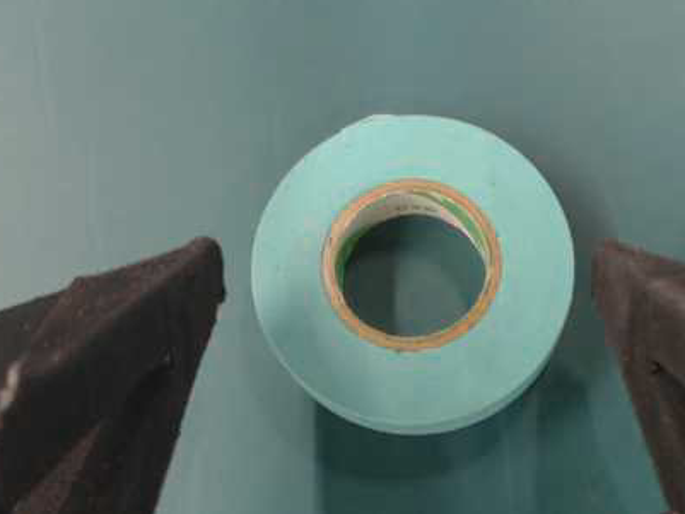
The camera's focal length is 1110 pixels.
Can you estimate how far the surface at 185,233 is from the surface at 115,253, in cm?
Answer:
1.3
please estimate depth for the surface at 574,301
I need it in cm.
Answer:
19.1
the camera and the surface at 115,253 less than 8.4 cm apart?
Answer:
nope
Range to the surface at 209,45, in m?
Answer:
0.214
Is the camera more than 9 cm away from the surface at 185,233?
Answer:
yep
